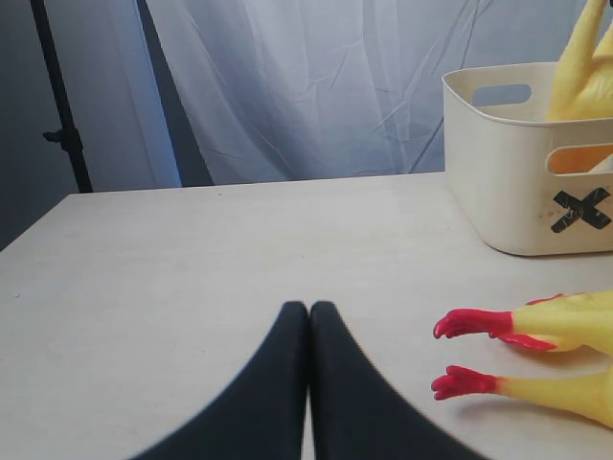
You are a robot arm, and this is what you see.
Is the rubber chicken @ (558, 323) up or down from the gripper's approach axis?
down

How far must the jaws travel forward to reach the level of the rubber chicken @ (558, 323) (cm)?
20.4

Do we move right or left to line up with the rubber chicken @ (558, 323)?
right

